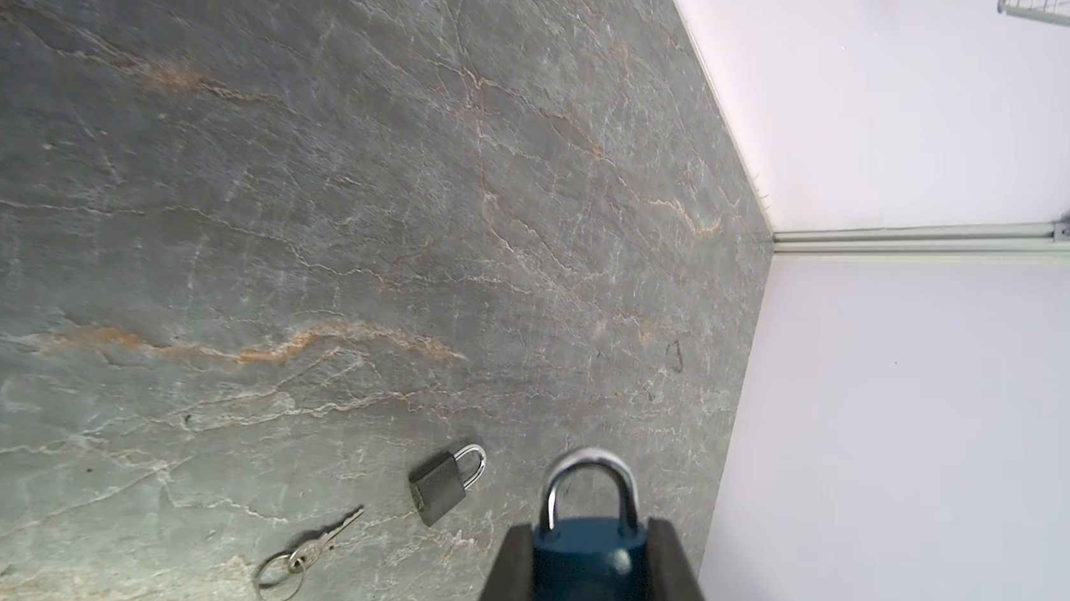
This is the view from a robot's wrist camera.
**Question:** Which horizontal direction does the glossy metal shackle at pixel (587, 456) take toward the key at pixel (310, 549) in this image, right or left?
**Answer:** left

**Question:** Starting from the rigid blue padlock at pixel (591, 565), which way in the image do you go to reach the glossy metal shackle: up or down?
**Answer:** up

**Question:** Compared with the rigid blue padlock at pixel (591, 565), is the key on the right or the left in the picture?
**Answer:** left

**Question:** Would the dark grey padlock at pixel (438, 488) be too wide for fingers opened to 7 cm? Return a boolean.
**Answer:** false

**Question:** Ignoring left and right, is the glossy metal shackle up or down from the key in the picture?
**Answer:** up

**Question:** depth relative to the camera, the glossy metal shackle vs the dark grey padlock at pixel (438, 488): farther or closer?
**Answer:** closer

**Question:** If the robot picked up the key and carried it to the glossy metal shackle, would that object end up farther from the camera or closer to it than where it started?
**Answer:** closer

